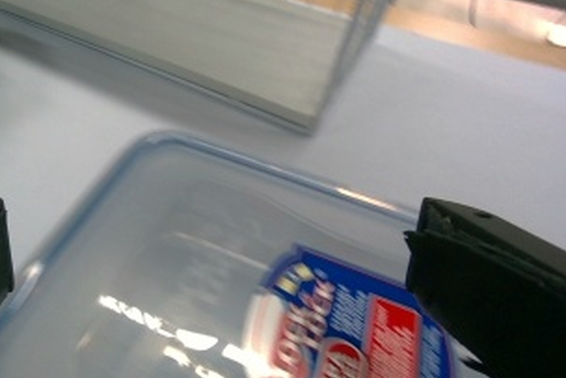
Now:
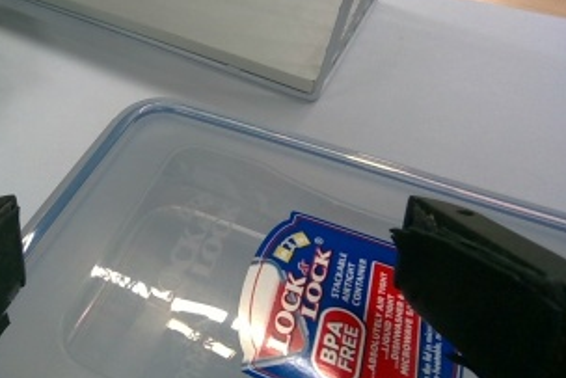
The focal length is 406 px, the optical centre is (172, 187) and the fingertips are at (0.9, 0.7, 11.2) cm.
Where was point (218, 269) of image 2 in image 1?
[225, 297]
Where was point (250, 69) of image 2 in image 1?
[249, 102]
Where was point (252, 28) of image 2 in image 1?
[253, 63]
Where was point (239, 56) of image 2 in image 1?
[239, 89]
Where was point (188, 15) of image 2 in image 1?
[193, 48]
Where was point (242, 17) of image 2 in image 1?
[244, 52]
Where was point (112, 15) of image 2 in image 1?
[120, 45]
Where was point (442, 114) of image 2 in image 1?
[434, 154]
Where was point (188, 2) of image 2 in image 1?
[193, 36]
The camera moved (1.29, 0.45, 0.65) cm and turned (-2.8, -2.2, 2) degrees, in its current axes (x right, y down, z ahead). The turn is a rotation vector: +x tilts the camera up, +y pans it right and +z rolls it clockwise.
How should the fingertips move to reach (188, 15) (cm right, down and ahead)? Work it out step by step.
Match in image 1: (193, 48)
Lens distortion: small
With the camera's turn undone = (193, 48) rotated by (2.8, 2.2, -2) degrees = (204, 24)
Shift in x = 204 - 188 = 16 px
Pixels from centre = 204 - 172 = 32 px
Depth = (focal length × move right - pixels from centre × move ahead) / shift = (406 × 1.29 - 32 × 0.65) / 16 = (523.74 - 20.8) / 16 = 502.94 / 16 = 31.4 cm
Right of the camera = (x - centre x) × depth / focal length = (188 - 172) × 31.4 / 406 = 1.2 cm
Down from the camera = (y - centre y) × depth / focal length = (15 - 187) × 31.4 / 406 = -13.3 cm
Offset = (right, down, depth) - fingertips = (1.2, -13.3, 31.4) - (0.9, 0.7, 11.2) = (0.3, -14.0, 20.2) cm
Is that point where the fingertips would close? no
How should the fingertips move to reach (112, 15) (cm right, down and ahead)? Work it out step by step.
Match in image 1: (120, 45)
Lens distortion: small
With the camera's turn undone = (120, 45) rotated by (2.8, 2.2, -2) degrees = (130, 25)
Shift in x = 130 - 112 = 18 px
Pixels from centre = 130 - 172 = -42 px
Depth = (focal length × move right - pixels from centre × move ahead) / shift = (406 × 1.29 - (-42) × 0.65) / 18 = (523.74 - (-27.3)) / 18 = 551.04 / 18 = 30.6 cm
Right of the camera = (x - centre x) × depth / focal length = (112 - 172) × 30.6 / 406 = -4.5 cm
Down from the camera = (y - centre y) × depth / focal length = (15 - 187) × 30.6 / 406 = -13.0 cm
Offset = (right, down, depth) - fingertips = (-4.5, -13.0, 30.6) - (0.9, 0.7, 11.2) = (-5.4, -13.7, 19.4) cm
Is that point where the fingertips would close? no
